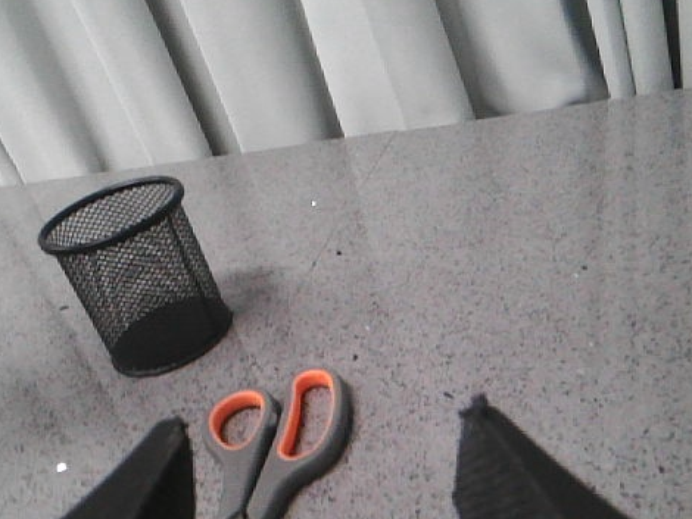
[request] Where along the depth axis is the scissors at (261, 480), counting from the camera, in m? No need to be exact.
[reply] 0.33 m
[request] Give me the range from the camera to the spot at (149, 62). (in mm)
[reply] 732 mm
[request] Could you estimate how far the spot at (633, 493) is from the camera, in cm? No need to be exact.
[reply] 29 cm
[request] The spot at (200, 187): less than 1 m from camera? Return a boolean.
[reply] True
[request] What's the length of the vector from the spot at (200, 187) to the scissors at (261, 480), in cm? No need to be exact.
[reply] 43 cm
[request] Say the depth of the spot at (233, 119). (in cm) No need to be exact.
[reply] 74 cm
